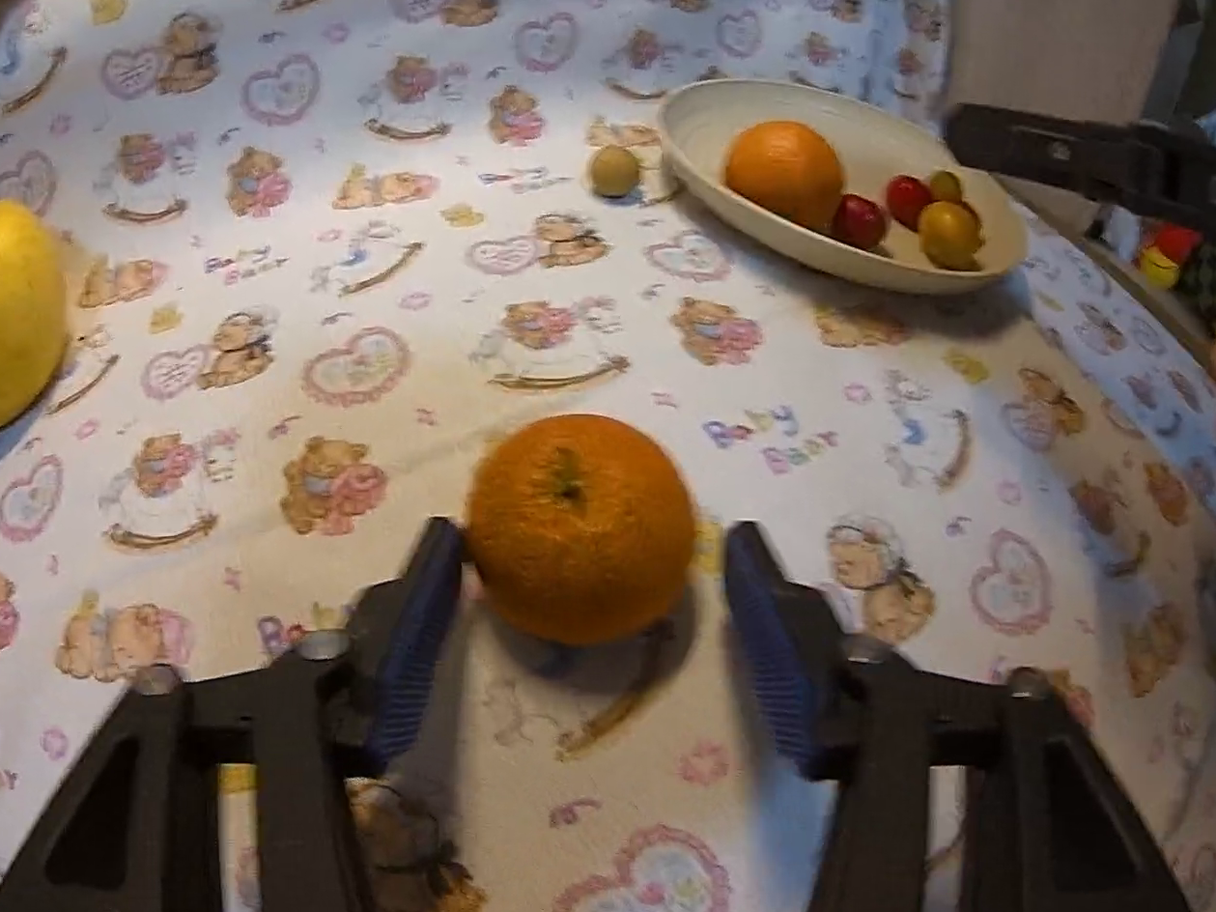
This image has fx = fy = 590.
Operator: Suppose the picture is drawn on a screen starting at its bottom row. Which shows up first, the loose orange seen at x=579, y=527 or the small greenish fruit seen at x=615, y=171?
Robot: the loose orange
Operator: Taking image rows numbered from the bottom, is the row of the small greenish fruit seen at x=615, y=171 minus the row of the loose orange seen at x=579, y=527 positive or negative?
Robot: positive
